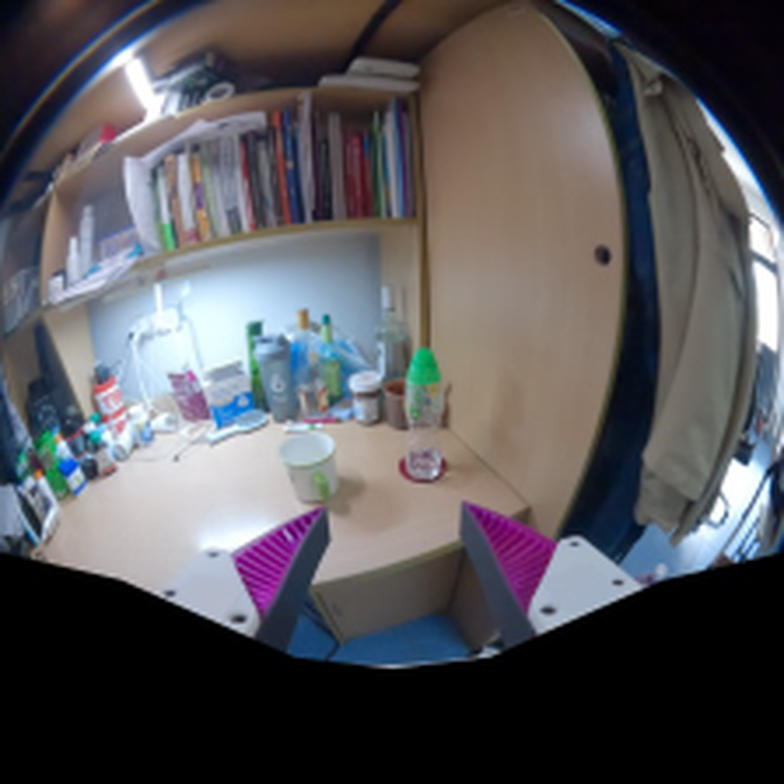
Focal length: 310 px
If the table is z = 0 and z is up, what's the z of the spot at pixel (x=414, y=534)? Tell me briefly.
It's 0 mm up.
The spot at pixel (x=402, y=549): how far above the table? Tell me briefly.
Its height is 0 mm.
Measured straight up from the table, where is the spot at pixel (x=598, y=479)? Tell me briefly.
It's 112 mm up.
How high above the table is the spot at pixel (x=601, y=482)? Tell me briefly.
It's 104 mm up.
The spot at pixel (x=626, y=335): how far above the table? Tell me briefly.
Its height is 323 mm.
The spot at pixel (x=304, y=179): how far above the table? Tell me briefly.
Its height is 564 mm.
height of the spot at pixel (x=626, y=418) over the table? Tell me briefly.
Its height is 213 mm.
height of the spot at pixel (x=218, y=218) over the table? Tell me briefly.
It's 509 mm up.
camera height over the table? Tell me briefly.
The camera is at 383 mm.
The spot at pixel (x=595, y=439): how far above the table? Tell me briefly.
It's 184 mm up.
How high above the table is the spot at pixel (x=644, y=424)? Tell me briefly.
It's 200 mm up.
